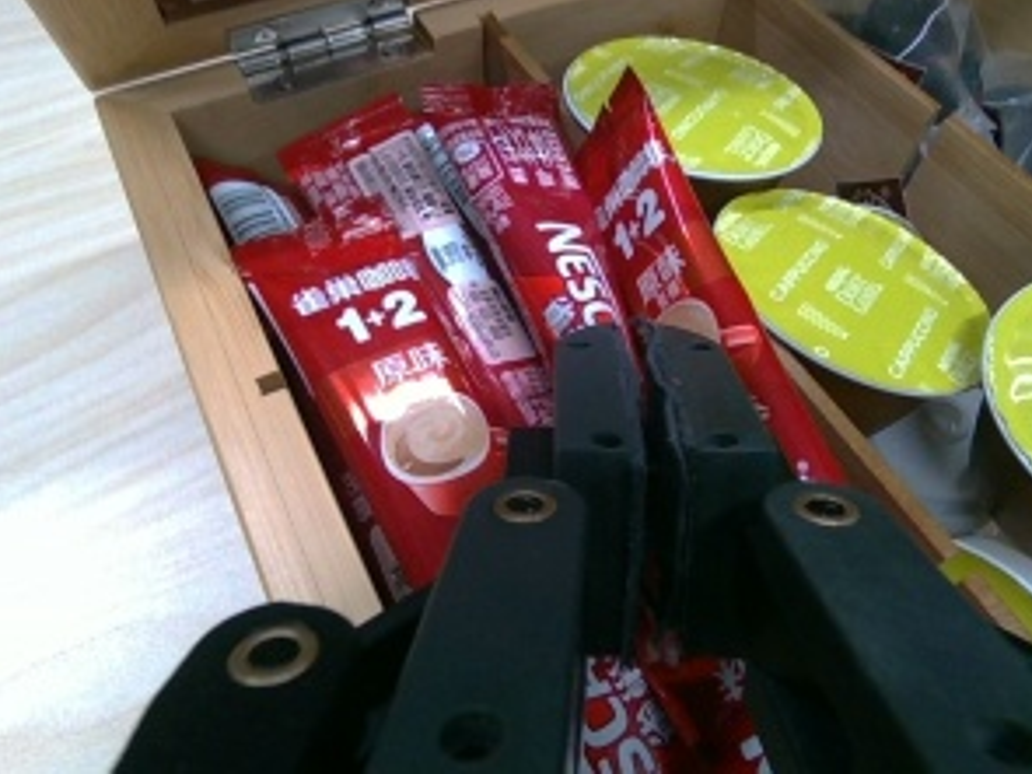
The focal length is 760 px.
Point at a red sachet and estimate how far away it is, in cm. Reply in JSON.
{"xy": [495, 124], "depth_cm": 14.0}
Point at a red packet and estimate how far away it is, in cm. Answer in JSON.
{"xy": [341, 292], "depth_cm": 12.1}
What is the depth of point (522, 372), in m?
0.12
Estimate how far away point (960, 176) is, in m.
0.15
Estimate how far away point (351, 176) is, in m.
0.14
